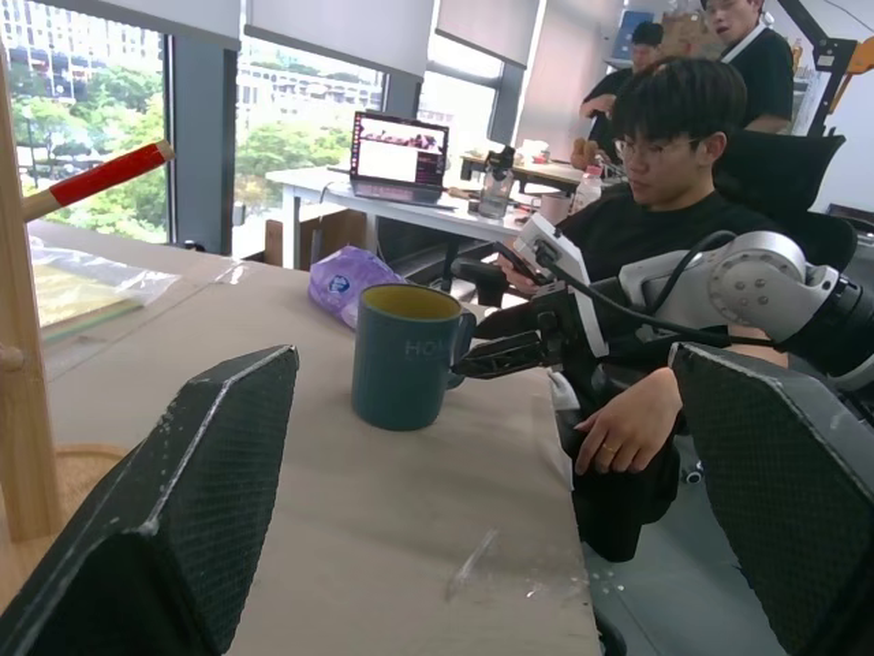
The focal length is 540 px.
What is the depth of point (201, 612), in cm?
6.4
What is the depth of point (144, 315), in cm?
51.0
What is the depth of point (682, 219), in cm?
91.6
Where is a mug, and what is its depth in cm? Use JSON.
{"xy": [414, 328], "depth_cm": 36.3}
